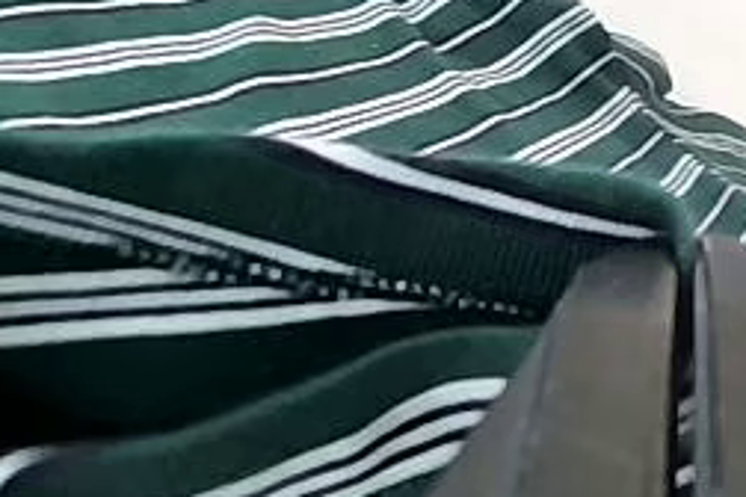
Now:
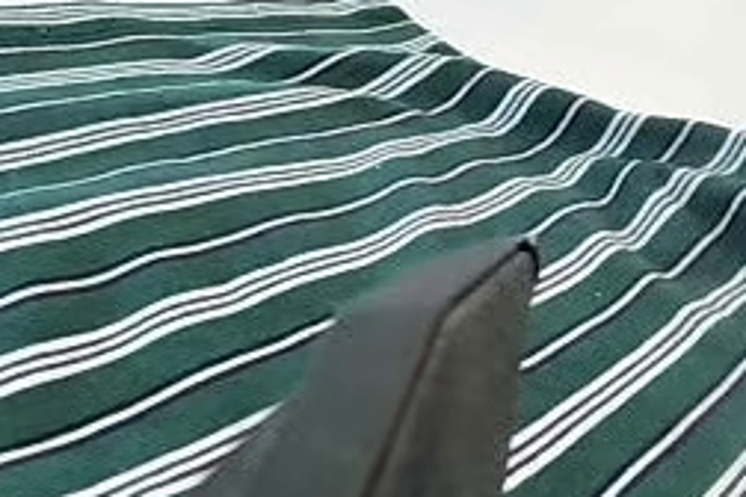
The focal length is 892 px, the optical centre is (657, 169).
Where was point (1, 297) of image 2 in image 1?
out of view
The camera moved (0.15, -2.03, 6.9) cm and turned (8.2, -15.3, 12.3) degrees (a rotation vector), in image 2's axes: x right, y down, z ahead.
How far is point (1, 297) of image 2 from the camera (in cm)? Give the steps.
In image 1: out of view, so can't triangulate
Depth by eye: about 17.8 cm
